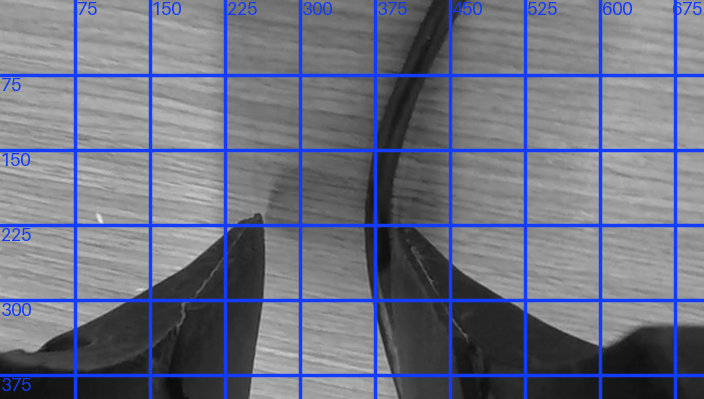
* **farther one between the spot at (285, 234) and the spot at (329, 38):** The spot at (285, 234)
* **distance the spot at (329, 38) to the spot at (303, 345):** 9.0 cm
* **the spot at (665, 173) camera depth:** 13.9 cm
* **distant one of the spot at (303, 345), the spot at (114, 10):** The spot at (303, 345)
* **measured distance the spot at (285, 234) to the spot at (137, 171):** 4.4 cm
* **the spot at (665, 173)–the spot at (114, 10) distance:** 13.8 cm
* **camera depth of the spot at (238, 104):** 14.5 cm
